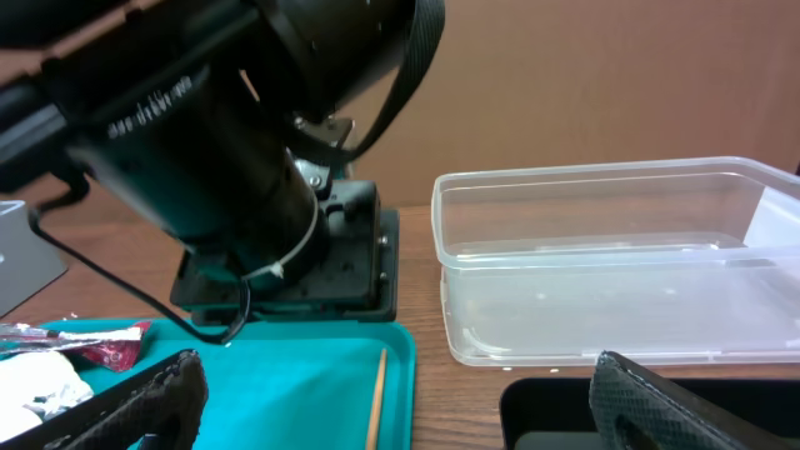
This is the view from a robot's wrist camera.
<question>How far off is the large teal tray @ (290, 376) from the hand's fingertips? In centimeters, please. Tell me briefly.</question>
<answer>Approximately 28.0 cm.</answer>
